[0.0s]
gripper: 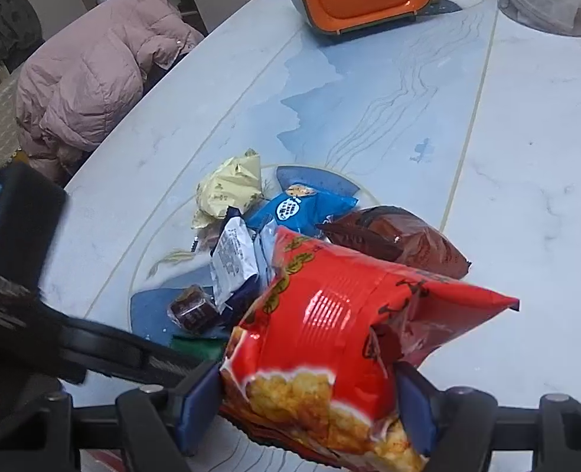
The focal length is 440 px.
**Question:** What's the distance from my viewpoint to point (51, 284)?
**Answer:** About 44.9 centimeters

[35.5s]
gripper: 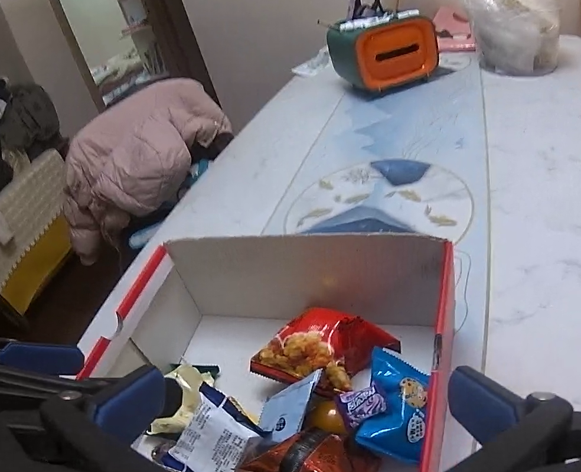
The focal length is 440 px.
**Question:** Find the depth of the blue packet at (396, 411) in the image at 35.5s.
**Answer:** About 29.5 centimeters

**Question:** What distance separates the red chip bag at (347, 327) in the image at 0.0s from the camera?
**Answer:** About 11.3 centimeters

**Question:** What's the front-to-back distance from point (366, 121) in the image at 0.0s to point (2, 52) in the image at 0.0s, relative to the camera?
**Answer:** About 108.5 centimeters

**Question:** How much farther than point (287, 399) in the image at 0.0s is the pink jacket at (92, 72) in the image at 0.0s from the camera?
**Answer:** About 86.6 centimeters

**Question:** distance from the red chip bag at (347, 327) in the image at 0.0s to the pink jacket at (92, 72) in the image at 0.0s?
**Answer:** About 110.3 centimeters

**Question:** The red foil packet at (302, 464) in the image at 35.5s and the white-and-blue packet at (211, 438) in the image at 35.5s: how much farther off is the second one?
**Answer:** About 5.9 centimeters

